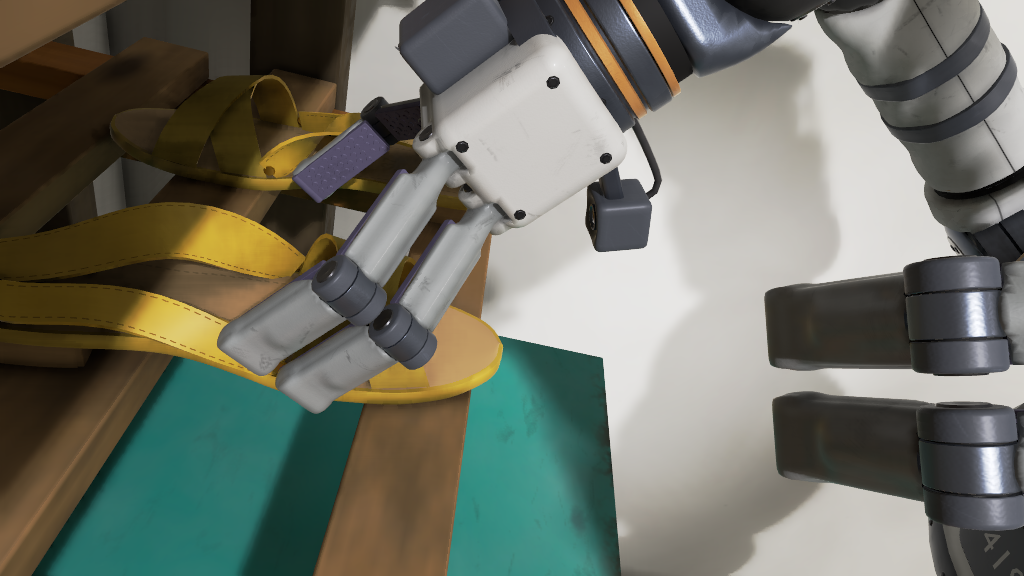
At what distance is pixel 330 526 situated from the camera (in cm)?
25.5

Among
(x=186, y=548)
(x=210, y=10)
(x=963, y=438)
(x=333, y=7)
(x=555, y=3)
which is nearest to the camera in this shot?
(x=963, y=438)

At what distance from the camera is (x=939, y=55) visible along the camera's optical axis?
456 mm

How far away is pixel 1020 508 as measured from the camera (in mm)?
117

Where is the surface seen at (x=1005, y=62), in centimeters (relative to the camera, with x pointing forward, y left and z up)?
(47.7, -33.5, 15.3)

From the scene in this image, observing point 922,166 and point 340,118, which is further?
point 922,166

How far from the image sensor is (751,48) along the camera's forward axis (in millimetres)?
243

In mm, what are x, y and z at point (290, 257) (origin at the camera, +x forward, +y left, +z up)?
(340, 107, 15)

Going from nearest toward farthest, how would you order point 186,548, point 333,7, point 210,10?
point 186,548 < point 333,7 < point 210,10

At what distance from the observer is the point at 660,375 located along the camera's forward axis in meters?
1.082

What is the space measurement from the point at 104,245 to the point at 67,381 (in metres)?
0.055

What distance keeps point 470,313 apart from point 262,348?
0.149m

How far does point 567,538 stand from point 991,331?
382mm

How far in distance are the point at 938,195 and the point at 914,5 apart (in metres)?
0.176

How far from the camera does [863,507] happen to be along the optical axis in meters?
1.247

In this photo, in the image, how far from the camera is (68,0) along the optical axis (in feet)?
0.236

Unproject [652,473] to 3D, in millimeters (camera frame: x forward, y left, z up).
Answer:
(1219, -244, -322)

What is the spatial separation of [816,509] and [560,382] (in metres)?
0.900

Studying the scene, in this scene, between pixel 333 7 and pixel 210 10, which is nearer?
pixel 333 7

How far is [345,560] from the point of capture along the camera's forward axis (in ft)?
0.807

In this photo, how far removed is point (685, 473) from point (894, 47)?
0.893 m

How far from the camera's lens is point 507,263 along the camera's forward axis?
97.2 cm

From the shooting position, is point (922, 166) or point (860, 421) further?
point (922, 166)
